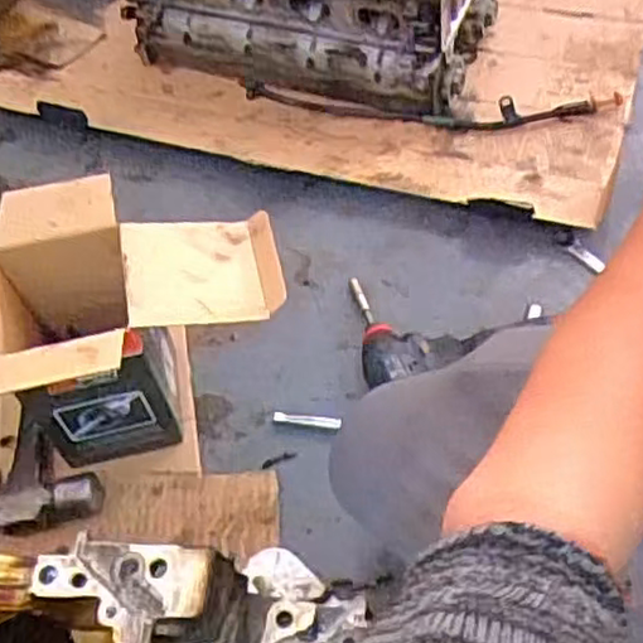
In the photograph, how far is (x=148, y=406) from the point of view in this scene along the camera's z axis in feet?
2.62

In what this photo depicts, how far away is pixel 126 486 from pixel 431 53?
625mm

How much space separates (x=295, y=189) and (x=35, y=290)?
0.35m

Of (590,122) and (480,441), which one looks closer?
(480,441)

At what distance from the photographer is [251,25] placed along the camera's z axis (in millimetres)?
1122

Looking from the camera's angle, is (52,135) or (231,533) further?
(52,135)

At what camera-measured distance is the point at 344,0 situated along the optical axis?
1012 mm

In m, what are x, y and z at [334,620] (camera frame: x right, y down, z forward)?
(0.010, 0.220, 0.633)

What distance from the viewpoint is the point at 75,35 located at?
127.6cm

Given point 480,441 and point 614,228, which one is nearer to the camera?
point 480,441

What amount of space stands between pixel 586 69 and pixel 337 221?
1.415 ft

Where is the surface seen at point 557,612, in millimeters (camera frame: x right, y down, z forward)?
(61, 75, 219)

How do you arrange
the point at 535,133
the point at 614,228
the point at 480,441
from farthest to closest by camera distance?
1. the point at 535,133
2. the point at 614,228
3. the point at 480,441

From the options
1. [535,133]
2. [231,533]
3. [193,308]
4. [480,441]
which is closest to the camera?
[480,441]

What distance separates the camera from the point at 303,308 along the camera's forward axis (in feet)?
3.10

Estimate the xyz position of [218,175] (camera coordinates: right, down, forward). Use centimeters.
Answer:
(-12.7, -18.0, 103.9)

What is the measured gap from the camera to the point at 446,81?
1.07 metres

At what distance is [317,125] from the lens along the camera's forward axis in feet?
3.57

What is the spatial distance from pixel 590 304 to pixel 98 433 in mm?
573

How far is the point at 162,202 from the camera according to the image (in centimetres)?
106.1

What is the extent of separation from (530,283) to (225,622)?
51.6 centimetres

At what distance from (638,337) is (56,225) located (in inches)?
22.52

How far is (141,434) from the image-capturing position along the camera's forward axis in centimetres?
82.6
